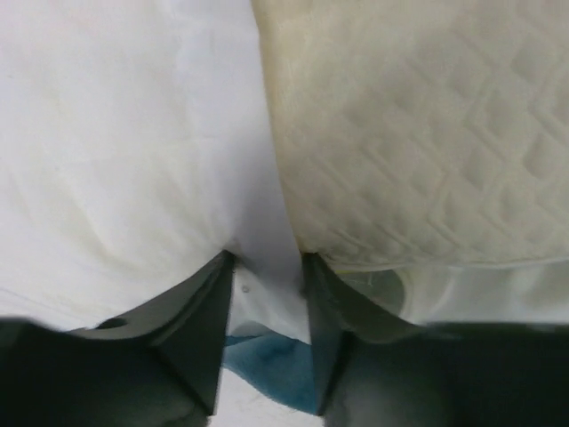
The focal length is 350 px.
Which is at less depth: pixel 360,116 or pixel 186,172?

Looking at pixel 360,116 and pixel 186,172, the camera sits closer to pixel 360,116.

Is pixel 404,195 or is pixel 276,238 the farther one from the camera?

Comparing pixel 404,195 with pixel 276,238, the object at greater depth is pixel 276,238.

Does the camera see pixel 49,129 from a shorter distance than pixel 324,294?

No.

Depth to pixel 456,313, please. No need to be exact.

The depth at pixel 456,313 is 6 inches.

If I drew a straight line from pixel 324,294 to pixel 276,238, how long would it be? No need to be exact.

distance from pixel 324,294 to pixel 276,238 is roughly 2 inches

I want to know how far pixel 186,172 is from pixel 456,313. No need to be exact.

Straight-line distance, pixel 186,172 to pixel 456,313: 5 inches.

